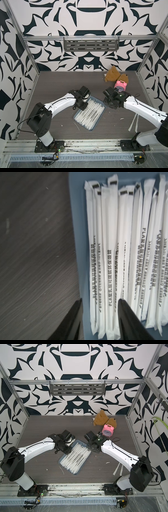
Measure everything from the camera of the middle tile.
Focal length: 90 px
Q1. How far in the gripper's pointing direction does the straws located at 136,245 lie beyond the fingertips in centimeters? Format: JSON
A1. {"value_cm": 7.6}

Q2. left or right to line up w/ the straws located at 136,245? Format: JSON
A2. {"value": "right"}

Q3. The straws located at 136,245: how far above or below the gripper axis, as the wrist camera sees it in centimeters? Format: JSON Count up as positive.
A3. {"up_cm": 3.2}

